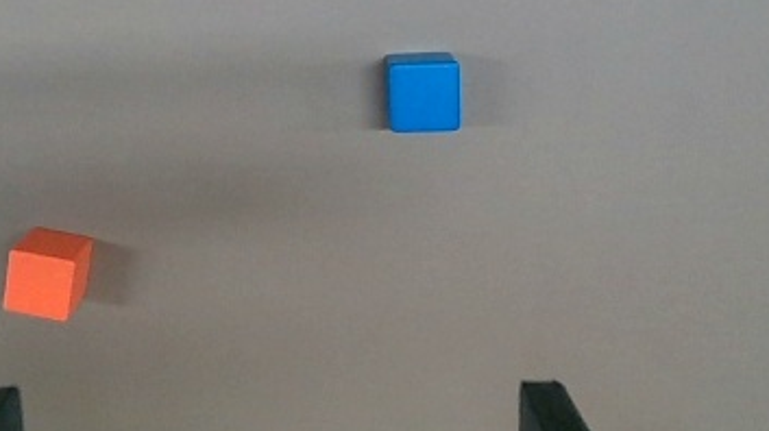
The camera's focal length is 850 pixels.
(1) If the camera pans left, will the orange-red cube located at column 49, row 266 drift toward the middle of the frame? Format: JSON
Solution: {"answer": "yes"}
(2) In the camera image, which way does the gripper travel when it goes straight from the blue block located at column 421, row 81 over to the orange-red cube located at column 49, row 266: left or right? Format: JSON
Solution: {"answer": "left"}
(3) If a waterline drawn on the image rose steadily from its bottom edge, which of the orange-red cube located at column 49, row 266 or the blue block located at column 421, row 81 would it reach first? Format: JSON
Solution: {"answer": "the orange-red cube"}
